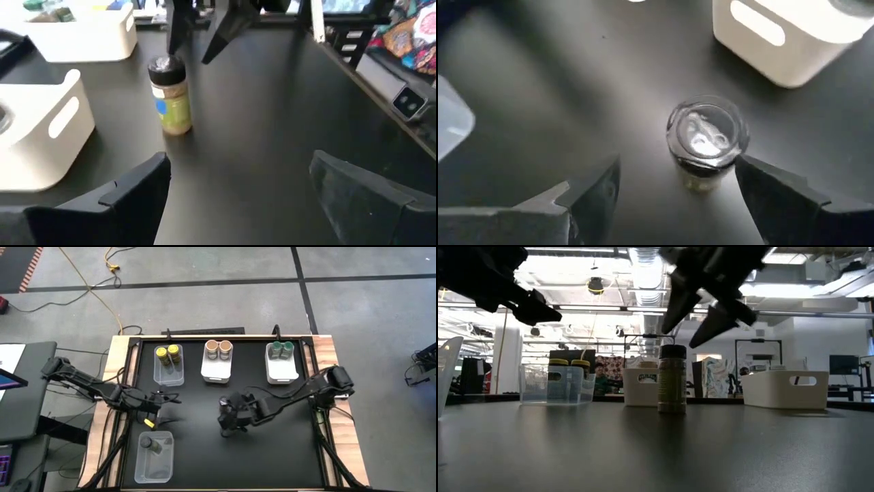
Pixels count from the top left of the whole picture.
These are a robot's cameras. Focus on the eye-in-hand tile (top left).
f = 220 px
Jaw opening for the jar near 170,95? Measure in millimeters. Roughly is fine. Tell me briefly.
The breadth of the jar near 170,95 is about 42mm.
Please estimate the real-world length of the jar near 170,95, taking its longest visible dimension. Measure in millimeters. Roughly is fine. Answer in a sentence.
A ruler laid along the jar near 170,95 would read about 107mm.
